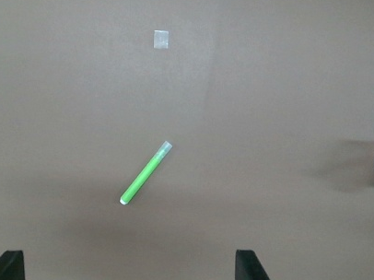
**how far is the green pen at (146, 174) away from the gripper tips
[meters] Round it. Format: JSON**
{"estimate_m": 0.45}

